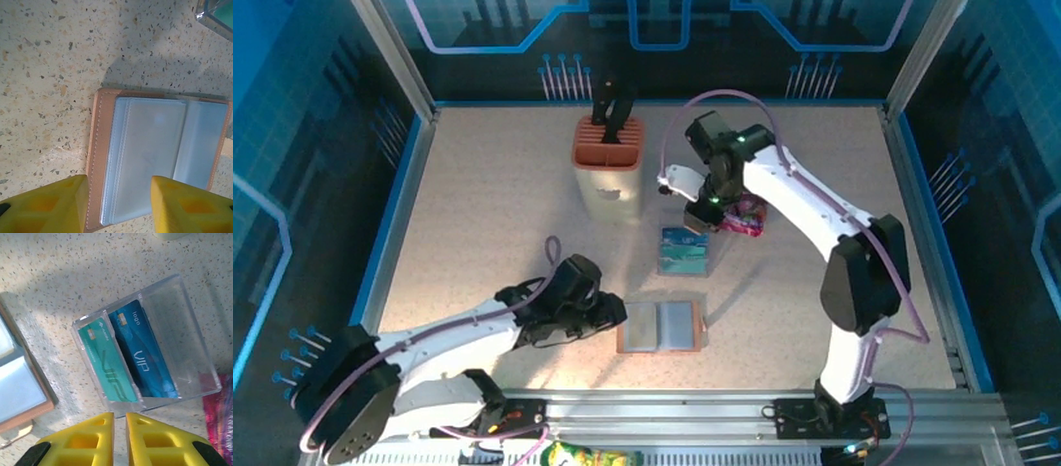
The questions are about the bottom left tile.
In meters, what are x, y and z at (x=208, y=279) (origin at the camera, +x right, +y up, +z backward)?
(0.100, 0.075, -0.204)

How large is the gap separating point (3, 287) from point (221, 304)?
0.818ft

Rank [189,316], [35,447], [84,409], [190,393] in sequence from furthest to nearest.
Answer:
[84,409] > [189,316] > [190,393] > [35,447]

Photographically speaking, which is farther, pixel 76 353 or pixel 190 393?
pixel 76 353

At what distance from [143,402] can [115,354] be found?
5.6 cm

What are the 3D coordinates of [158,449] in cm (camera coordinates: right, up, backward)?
(1.3, -3.1, -5.8)

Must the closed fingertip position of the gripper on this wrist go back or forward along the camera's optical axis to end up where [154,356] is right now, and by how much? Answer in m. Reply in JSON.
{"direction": "forward", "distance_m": 0.074}

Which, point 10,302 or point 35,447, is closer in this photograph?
point 35,447

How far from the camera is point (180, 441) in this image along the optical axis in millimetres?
62

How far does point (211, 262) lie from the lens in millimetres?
201

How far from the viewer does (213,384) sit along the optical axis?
0.16m

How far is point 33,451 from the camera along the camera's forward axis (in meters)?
0.06

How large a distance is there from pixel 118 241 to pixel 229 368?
189mm

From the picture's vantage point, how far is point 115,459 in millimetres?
242

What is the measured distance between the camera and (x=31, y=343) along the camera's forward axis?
0.23 metres

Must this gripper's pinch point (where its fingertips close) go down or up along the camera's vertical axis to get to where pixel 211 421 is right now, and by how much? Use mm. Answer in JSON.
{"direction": "down", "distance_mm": 41}

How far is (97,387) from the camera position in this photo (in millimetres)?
230

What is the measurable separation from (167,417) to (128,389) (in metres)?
0.08

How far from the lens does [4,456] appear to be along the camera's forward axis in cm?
25.4

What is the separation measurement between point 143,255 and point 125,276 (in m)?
0.03

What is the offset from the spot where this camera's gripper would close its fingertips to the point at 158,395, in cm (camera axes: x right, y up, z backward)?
(3.8, -0.8, -8.7)

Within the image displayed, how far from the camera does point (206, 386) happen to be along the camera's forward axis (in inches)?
6.63

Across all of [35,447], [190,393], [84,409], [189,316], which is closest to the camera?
[35,447]

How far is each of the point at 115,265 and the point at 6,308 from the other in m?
0.14

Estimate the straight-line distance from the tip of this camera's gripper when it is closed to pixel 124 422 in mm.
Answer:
151

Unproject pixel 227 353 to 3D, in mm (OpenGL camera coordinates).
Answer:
(125, -5, -213)

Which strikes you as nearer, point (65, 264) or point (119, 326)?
point (119, 326)
